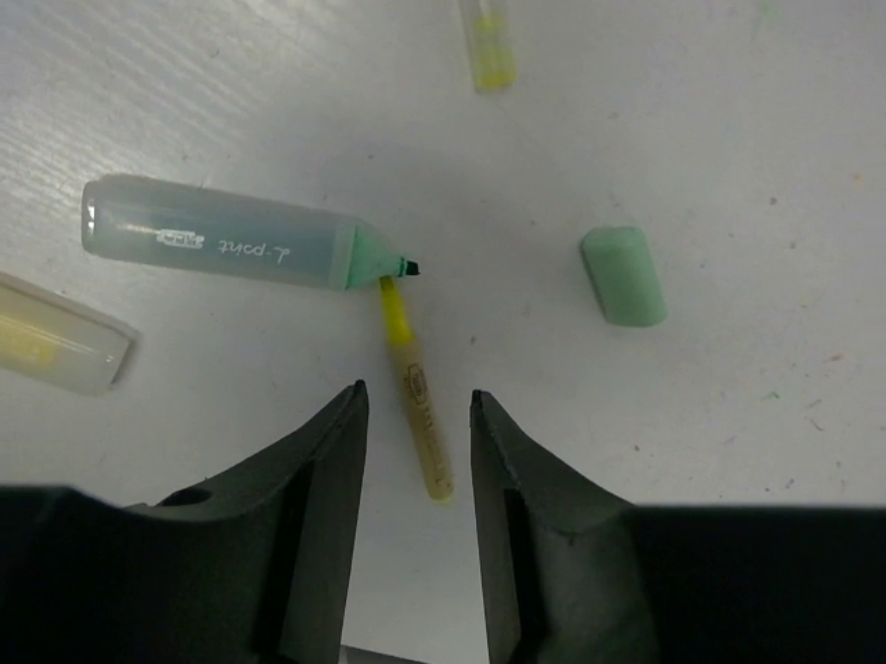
Is the gap between the fingertips and the translucent yellow pen cap located at 490,54 smaller than 9 in? Answer: yes
how far till the fingertips are even with the olive-yellow pen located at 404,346 Answer: about 1.9 in
Tell me the sideways offset of the olive-yellow pen relative to the end effector. Answer: left: 0.3 in
